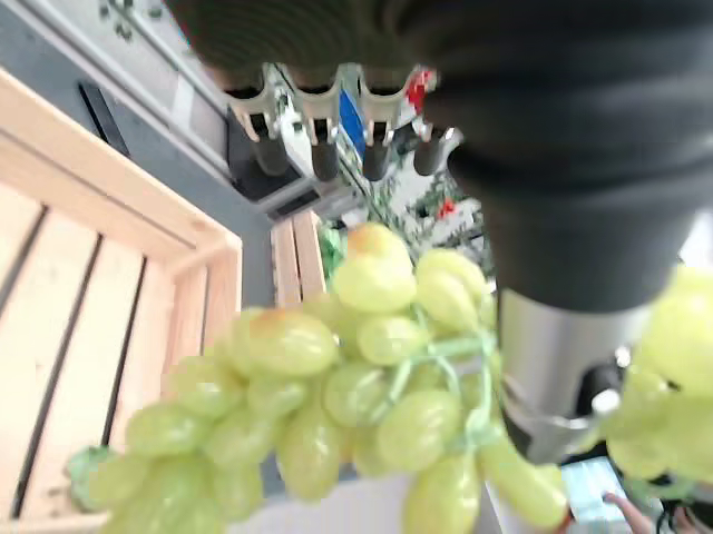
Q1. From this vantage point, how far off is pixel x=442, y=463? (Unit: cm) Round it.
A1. 10 cm.

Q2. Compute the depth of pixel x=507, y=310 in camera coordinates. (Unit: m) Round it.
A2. 0.07 m.

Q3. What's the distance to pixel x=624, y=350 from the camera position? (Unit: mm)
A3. 61 mm.

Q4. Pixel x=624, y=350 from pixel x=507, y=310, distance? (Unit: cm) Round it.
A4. 2 cm.

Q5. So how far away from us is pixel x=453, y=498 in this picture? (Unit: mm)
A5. 98 mm.

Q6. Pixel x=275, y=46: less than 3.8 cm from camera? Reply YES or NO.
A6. NO.

